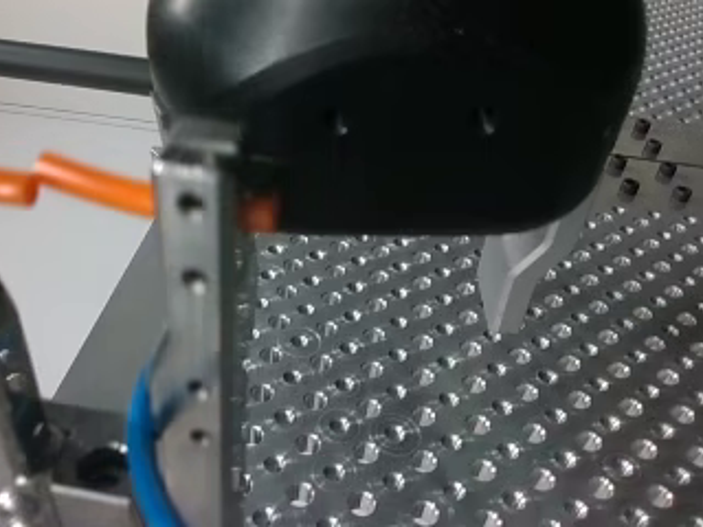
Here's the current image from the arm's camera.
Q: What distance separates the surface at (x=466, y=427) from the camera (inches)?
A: Looks like 9.6 in.
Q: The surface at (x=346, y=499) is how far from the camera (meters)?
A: Estimated at 0.215 m.
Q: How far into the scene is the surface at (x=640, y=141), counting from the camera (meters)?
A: I'd estimate 0.457 m.
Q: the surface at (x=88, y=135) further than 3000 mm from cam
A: no
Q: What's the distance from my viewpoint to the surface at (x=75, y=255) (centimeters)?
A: It's 138.1 cm away.
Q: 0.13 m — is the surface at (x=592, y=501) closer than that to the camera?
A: no
